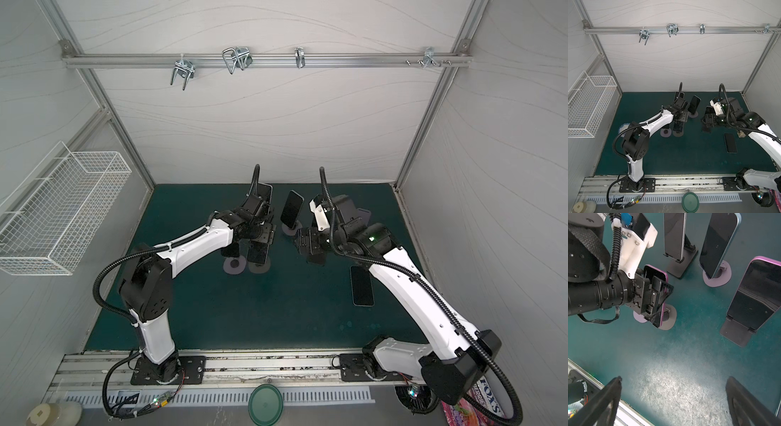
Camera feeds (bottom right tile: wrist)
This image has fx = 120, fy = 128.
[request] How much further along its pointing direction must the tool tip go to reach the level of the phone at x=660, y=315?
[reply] 21.7 centimeters.
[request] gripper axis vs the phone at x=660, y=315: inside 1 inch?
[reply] No.
